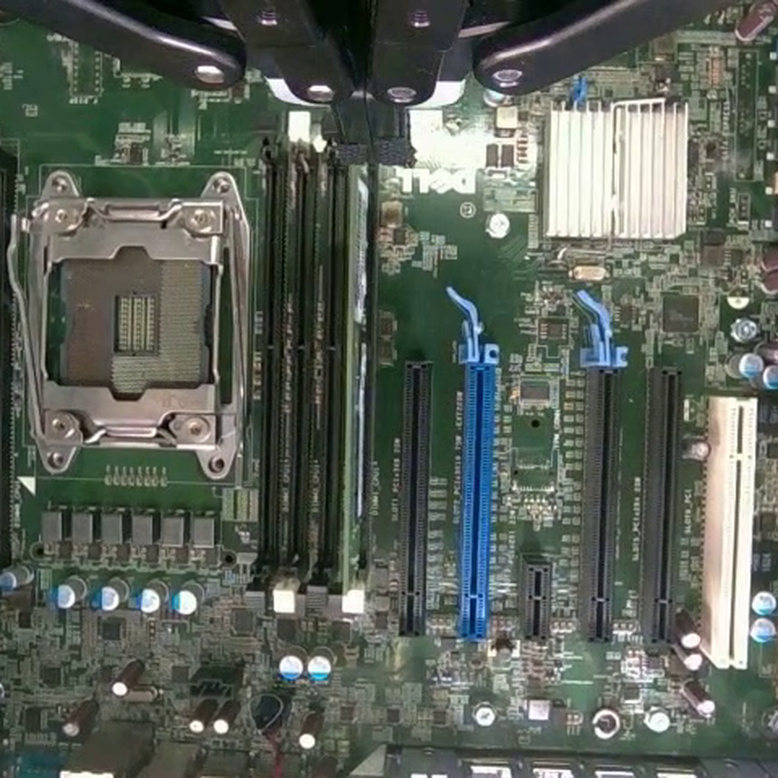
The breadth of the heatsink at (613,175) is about 4.5cm.
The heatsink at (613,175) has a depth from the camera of 20.3cm.
